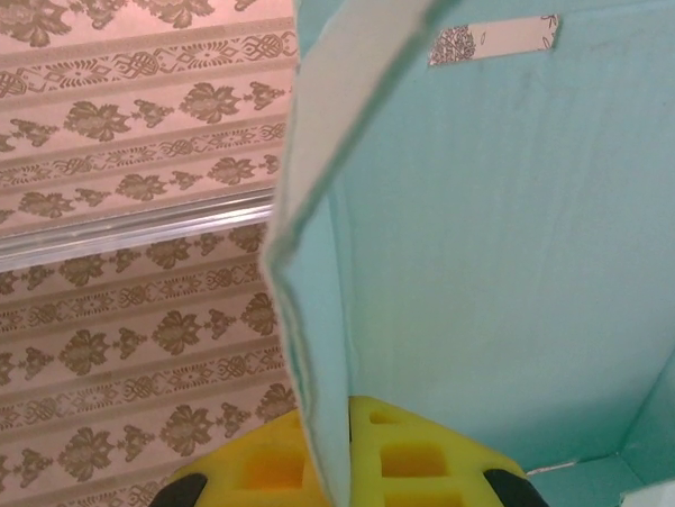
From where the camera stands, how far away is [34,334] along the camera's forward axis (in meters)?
0.651

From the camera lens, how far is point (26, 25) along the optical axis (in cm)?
40.2

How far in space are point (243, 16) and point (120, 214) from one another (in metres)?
0.395

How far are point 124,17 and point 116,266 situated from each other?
403 millimetres

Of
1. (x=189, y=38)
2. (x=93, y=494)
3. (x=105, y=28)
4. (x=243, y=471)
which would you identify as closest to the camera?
(x=243, y=471)

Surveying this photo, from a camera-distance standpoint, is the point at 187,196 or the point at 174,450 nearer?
the point at 174,450

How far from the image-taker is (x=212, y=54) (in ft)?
1.555

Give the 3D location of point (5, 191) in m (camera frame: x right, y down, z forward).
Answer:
(-0.448, -0.083, 0.586)

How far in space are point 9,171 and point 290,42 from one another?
0.397m

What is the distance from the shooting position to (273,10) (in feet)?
1.452

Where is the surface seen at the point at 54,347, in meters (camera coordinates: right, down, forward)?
(-0.420, 0.140, 0.644)

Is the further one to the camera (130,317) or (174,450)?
(130,317)

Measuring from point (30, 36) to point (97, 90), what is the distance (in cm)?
7.8

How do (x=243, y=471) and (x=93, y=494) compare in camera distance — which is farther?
(x=93, y=494)

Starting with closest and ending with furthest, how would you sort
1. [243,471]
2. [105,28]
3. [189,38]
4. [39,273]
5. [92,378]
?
[243,471]
[105,28]
[189,38]
[92,378]
[39,273]

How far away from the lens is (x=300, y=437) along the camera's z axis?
0.073 metres

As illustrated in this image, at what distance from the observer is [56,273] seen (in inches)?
27.12

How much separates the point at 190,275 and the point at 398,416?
2.168 ft

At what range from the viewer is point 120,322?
66.2cm

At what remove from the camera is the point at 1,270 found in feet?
2.251

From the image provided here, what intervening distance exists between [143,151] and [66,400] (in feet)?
1.210

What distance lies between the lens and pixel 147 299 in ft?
2.225

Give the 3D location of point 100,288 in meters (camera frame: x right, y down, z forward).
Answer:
(-0.370, 0.054, 0.682)
